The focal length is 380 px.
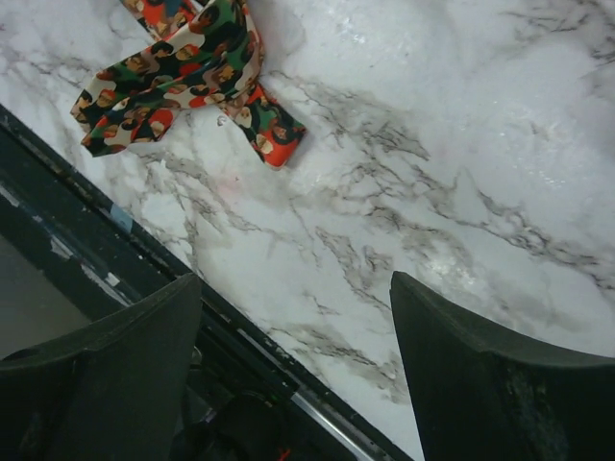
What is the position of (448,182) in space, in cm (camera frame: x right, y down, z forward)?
(9.5, -3.4, 25.8)

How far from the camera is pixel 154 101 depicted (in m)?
0.29

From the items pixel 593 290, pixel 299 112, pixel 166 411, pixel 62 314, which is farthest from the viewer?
pixel 62 314

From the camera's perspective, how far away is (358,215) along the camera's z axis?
0.29 metres

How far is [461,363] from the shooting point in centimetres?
7.9

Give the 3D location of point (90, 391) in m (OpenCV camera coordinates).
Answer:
(-0.043, 0.031, 0.074)

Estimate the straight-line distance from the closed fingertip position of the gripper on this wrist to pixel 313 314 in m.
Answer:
0.18

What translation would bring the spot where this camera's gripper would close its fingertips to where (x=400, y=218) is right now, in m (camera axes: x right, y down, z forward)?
(0.072, -0.030, 0.127)

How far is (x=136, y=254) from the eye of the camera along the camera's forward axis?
391mm

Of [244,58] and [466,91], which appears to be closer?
[466,91]

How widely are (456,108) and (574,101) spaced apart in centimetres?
6.5

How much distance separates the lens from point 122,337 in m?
0.09

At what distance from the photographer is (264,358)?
35.8cm

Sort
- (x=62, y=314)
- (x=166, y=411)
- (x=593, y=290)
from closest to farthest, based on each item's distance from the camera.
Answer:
(x=166, y=411)
(x=593, y=290)
(x=62, y=314)

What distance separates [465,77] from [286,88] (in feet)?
0.42

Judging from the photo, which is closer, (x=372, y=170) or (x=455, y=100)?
(x=455, y=100)

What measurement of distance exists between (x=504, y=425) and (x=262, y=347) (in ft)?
1.02

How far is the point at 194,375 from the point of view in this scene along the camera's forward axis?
383 millimetres

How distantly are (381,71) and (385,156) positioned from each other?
57 mm

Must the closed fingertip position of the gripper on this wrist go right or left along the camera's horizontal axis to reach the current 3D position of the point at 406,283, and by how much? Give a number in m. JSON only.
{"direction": "right", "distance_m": 0.039}

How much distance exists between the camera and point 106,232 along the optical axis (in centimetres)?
40.2

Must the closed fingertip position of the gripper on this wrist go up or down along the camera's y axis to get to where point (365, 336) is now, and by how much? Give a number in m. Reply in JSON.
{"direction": "down", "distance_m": 0.066}

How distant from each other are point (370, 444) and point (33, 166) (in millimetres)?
462

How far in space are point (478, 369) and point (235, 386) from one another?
0.33 metres

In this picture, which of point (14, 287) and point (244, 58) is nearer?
point (244, 58)

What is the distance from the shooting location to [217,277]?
1.162 ft

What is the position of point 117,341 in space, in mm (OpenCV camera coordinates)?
(-43, 25, 85)
